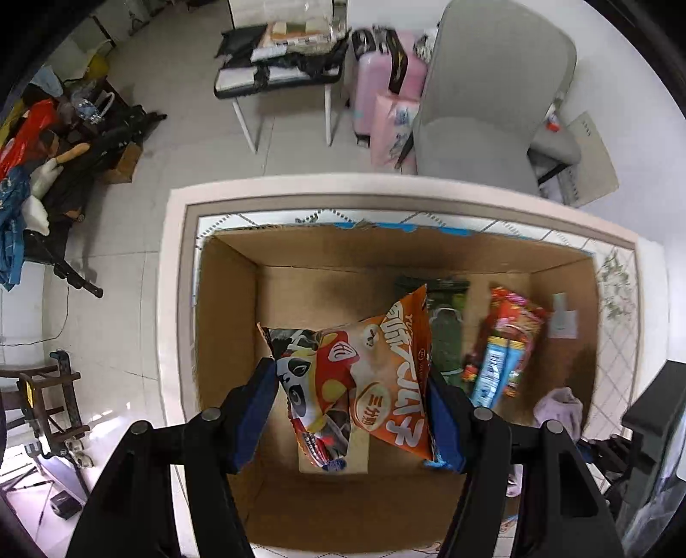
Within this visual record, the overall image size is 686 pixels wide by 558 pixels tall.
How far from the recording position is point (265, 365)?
0.340ft

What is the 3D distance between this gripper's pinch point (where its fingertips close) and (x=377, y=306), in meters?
0.133

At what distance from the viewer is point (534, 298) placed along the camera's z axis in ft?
0.848

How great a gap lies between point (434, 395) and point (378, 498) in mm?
213

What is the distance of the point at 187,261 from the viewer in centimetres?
26.6

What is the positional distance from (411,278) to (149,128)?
5.791 ft

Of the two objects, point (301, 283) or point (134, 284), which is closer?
point (301, 283)

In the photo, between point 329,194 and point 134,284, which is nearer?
point 329,194

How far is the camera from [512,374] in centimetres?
22.2

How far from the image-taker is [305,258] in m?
0.222

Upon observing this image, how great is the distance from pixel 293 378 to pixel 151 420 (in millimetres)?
1369

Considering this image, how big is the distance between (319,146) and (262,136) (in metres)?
0.283

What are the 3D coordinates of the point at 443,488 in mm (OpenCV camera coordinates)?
(107, 211, 211)

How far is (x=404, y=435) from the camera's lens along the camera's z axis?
0.286 ft

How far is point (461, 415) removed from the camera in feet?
0.236

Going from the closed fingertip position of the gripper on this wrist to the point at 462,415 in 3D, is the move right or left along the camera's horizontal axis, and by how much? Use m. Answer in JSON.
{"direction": "right", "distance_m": 0.038}

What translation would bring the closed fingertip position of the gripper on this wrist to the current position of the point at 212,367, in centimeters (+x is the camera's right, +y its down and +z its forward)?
(-9.3, 1.8, 3.3)

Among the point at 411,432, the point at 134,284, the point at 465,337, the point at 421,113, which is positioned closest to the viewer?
the point at 411,432

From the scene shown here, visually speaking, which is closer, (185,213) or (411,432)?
(411,432)

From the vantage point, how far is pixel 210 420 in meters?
0.067

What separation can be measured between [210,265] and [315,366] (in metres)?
0.110

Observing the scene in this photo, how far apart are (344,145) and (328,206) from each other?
94.0 cm

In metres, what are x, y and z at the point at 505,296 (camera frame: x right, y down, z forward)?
(0.164, 0.004, 0.234)

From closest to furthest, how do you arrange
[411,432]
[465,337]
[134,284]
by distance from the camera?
[411,432]
[465,337]
[134,284]

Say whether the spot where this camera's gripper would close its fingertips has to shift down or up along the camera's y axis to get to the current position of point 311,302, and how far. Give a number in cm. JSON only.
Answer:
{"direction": "up", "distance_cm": 2.5}

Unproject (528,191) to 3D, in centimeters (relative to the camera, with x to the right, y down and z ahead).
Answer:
(54.4, -29.9, 59.7)

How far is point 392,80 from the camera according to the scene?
630 mm
